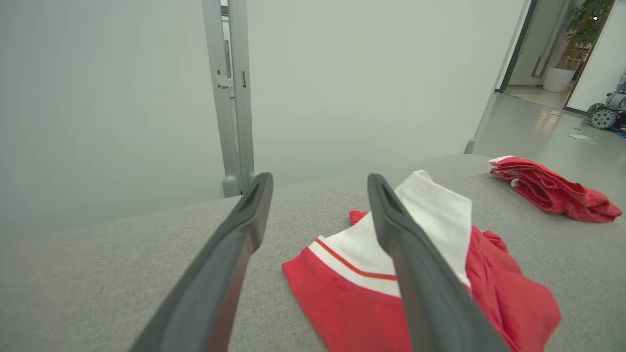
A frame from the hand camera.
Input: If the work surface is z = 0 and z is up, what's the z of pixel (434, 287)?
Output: It's 0.145 m up.
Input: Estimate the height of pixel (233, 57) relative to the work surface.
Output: It's 0.181 m up.
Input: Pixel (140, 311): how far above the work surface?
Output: Its height is 0.000 m.
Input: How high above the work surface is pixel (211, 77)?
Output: Its height is 0.141 m.
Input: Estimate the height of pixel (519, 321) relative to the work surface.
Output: It's 0.079 m up.
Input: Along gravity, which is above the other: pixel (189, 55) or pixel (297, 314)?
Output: Pixel (189, 55) is higher.
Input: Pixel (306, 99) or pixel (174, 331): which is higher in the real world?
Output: Pixel (174, 331) is higher.
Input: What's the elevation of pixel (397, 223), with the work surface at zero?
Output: It's 0.147 m up.
